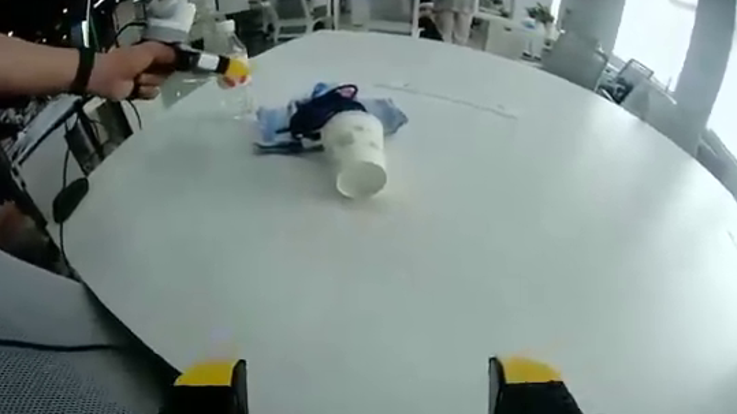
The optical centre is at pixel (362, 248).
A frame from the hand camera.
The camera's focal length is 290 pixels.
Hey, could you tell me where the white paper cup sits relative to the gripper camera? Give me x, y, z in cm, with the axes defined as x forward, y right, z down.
[28.1, -1.2, -10.3]

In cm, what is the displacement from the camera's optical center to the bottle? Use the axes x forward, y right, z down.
[45.0, -23.1, -24.8]

